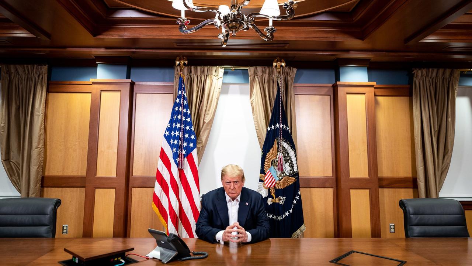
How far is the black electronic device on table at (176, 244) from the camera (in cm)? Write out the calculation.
Edge pixels: (148, 228), (207, 256)
Actual span ~ 39.5 cm
Span in pixels = sqrt((207 - 148)**2 + (256 - 228)**2) = 65 px
Focal length ~ 300 px
Distance = focal length * actual span / span in pixels = 300 * 39.5 / 65 = 182.3 cm
